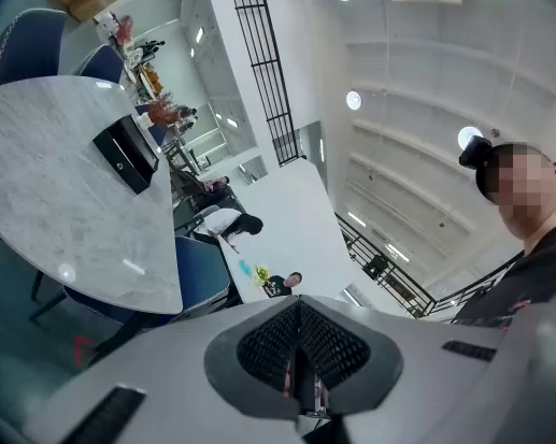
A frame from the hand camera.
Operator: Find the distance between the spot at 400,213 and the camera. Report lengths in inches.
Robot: 196.1 in.
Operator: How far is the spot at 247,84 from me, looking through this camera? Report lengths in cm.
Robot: 310.8 cm.
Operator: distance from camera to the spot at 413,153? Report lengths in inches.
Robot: 139.2 in.
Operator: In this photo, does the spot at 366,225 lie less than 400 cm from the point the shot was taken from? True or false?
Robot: False.
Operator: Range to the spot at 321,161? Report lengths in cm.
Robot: 593.0 cm.
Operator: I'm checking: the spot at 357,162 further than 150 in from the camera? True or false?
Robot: True.
